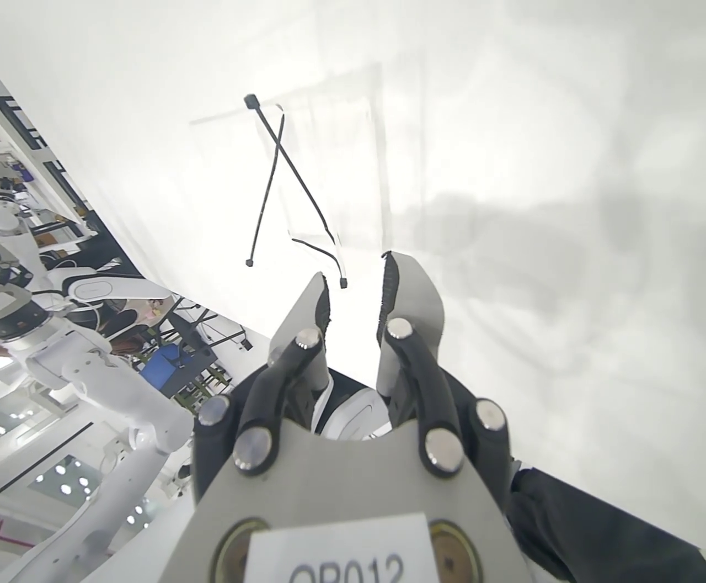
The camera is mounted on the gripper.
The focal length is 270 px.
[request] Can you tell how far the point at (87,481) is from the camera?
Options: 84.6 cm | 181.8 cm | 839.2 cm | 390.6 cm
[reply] 390.6 cm
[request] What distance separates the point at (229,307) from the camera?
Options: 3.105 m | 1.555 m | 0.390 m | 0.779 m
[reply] 0.390 m
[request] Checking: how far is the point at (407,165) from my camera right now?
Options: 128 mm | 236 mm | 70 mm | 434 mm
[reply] 128 mm
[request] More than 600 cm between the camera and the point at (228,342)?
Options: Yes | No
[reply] No
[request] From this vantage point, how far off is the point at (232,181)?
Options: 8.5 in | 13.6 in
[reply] 8.5 in
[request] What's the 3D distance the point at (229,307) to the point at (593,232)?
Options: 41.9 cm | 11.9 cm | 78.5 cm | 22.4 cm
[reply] 41.9 cm
